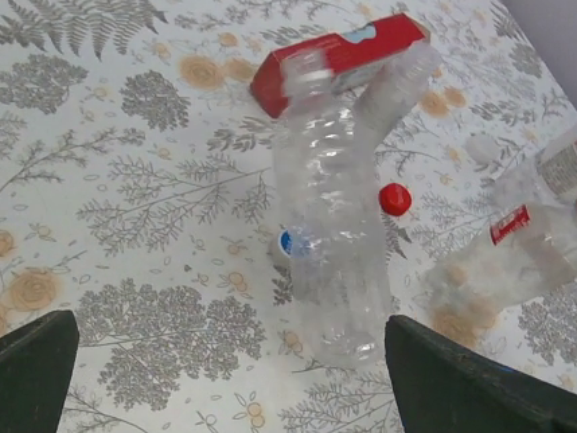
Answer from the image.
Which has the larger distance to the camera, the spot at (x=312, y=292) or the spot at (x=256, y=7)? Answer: The spot at (x=256, y=7).
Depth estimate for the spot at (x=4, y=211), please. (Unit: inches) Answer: Approximately 13.3in.
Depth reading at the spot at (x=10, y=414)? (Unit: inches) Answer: Approximately 4.0in.
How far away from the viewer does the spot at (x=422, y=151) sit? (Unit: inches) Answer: Approximately 21.8in.
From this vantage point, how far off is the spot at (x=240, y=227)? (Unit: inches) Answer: Approximately 16.2in.
